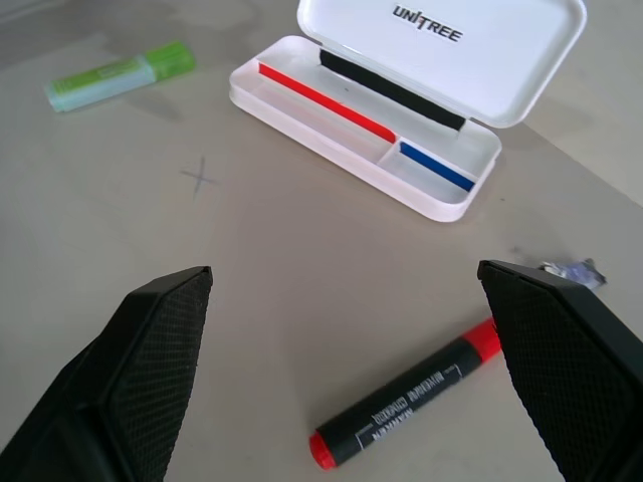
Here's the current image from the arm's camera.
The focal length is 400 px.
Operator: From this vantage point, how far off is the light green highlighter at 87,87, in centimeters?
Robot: Close to 31.2 cm.
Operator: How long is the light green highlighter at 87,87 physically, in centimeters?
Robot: That's around 11.7 cm.
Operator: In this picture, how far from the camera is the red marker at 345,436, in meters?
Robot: Approximately 0.188 m.
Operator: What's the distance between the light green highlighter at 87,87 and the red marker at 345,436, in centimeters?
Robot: Roughly 31.5 cm in a straight line.
